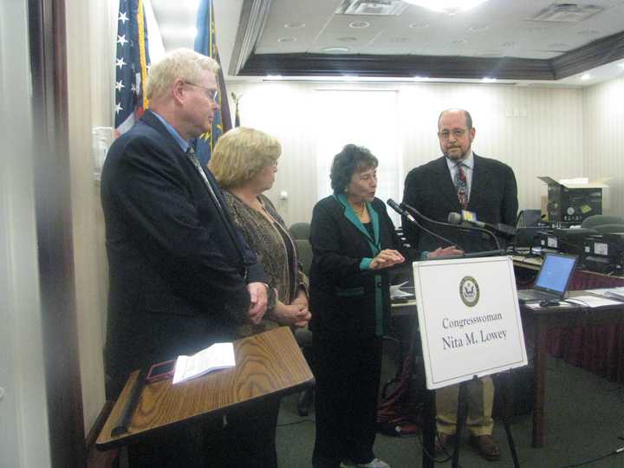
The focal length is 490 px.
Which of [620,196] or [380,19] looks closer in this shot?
[380,19]

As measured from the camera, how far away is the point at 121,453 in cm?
163

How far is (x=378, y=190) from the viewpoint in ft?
21.8

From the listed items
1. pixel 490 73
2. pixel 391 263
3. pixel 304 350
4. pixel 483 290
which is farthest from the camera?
pixel 490 73

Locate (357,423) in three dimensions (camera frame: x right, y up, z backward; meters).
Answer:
(0.20, -0.83, -2.14)

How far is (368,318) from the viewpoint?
2.06 metres

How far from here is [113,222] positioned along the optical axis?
1.20 metres

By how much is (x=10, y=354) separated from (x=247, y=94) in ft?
18.8

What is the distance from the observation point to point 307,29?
4.85 m

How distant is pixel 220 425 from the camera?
1391 millimetres

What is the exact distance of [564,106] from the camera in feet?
23.1

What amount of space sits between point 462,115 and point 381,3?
7.68 feet

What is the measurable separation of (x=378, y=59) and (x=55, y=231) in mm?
5499

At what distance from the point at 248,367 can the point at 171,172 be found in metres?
0.53

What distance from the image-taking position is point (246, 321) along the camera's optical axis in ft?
4.46

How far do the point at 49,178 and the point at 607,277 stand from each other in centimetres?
321

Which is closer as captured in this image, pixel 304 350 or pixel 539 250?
pixel 304 350

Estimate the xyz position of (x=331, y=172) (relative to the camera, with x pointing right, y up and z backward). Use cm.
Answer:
(9, 29, -226)

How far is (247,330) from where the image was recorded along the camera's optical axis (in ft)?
4.93

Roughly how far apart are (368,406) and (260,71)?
15.5 ft

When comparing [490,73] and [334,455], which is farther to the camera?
[490,73]

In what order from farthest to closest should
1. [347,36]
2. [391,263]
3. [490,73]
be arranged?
[490,73] > [347,36] > [391,263]

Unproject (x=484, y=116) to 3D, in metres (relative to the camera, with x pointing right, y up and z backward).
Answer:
(2.41, 1.63, -6.80)
